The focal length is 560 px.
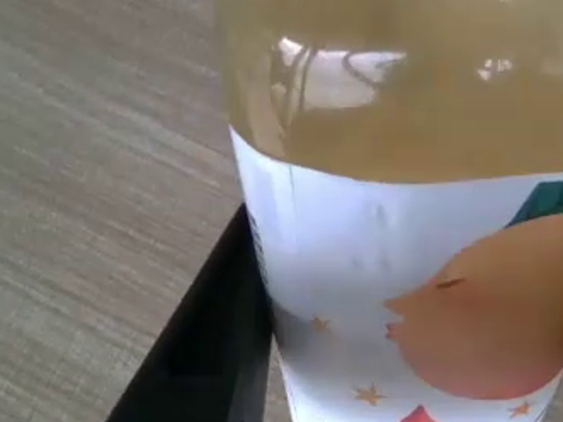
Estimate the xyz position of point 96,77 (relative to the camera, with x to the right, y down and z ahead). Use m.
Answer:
(-0.073, -0.054, 0.240)

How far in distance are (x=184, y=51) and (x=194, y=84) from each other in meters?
0.016

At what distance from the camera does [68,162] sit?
231mm

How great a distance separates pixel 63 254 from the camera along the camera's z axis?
0.220 meters

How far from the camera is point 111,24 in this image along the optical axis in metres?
0.247

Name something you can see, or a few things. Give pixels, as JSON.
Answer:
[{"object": "bottle", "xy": [448, 186]}]

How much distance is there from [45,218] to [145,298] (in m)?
0.051

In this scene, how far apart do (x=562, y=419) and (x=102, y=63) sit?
0.224 meters

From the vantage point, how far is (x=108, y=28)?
0.246m

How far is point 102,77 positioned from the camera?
24.0 cm

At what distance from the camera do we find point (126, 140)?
9.06 inches

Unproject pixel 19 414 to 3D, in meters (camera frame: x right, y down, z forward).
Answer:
(-0.090, 0.071, 0.206)

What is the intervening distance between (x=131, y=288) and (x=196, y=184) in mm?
45

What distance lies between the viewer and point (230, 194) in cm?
21.8

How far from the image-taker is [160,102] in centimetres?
23.3
